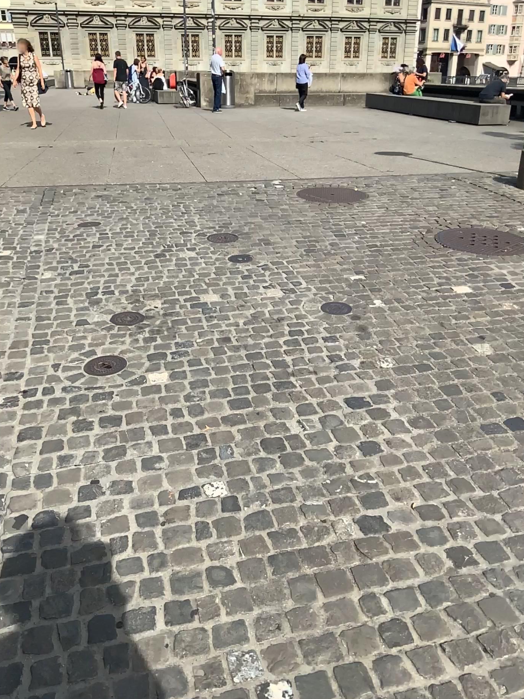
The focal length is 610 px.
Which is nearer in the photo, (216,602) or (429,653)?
(429,653)

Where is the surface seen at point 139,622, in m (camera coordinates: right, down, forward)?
(-0.34, 0.76, 1.70)

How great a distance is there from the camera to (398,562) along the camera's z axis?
1897mm

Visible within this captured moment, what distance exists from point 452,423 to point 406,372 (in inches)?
17.3

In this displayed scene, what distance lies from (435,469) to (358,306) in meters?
1.49

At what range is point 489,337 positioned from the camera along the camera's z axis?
10.6ft

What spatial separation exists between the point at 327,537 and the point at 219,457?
559mm

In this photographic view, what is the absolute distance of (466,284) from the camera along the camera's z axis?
3.92 meters

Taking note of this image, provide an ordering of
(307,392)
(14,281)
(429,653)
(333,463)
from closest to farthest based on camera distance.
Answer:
(429,653), (333,463), (307,392), (14,281)

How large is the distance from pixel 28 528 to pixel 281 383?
1.27 metres

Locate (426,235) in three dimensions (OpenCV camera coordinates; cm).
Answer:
(132, -91, 483)

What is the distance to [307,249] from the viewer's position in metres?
4.48

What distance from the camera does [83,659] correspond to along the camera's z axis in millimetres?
1604

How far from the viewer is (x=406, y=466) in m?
2.31

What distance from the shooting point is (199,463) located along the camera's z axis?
2.32m

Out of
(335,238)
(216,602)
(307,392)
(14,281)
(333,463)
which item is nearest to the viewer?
(216,602)

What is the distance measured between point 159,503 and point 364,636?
0.83m

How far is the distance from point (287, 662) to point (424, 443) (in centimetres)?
111

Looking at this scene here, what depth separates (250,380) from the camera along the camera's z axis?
2.85 m

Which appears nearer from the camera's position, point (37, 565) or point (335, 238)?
point (37, 565)

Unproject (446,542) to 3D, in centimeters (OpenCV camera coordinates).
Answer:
(60, 63, 197)

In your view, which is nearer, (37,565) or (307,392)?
(37,565)

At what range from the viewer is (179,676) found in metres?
1.56
